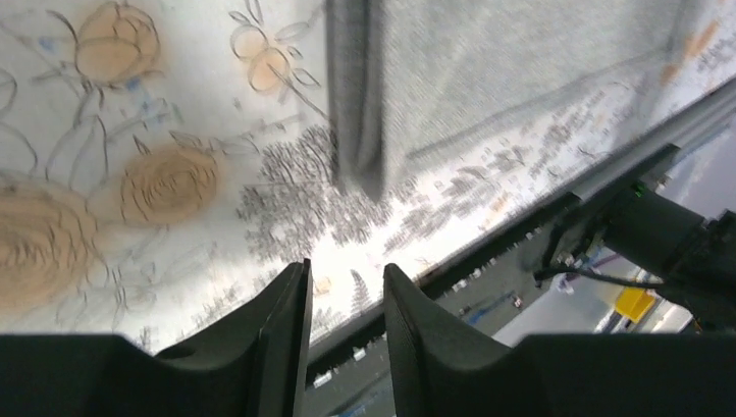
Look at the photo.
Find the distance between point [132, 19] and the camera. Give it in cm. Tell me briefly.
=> It's about 9.4 cm away.
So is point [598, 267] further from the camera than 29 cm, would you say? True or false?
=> true
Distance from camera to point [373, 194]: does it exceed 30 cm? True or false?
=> false
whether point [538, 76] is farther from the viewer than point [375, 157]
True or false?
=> true
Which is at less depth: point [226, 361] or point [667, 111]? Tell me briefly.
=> Point [226, 361], by the look of it.
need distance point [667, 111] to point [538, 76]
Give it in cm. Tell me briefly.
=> I get 24.5 cm.
